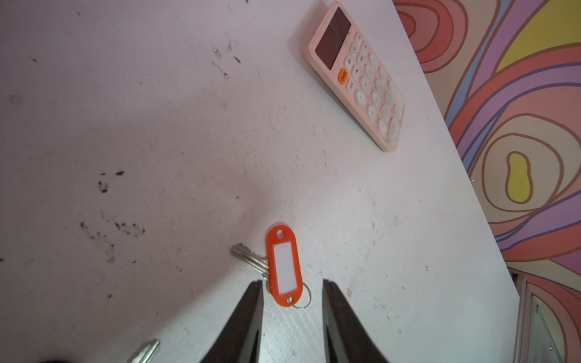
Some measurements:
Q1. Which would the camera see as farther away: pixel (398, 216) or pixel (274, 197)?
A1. Pixel (398, 216) is farther.

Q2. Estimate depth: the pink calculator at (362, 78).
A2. The depth is 0.214 m.

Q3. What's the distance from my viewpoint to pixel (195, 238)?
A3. The camera is 0.119 m from pixel (195, 238).

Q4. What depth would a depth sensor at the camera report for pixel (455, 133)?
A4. Depth: 0.388 m.

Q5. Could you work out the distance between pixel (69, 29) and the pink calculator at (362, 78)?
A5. I get 0.220 m.

